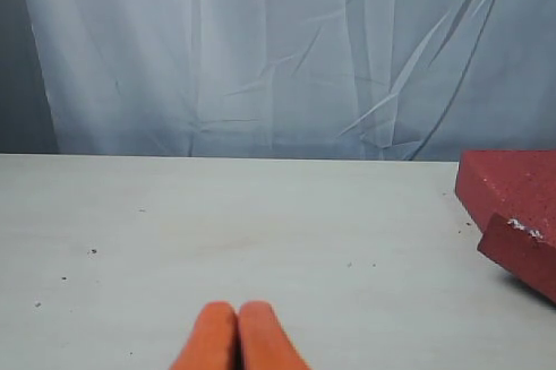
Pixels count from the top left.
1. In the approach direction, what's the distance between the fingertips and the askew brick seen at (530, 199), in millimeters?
352 mm
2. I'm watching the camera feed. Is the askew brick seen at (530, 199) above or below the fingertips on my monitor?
Above
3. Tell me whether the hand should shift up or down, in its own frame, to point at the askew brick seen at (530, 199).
Down
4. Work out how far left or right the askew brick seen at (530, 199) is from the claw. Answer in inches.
Right: 10.1 in
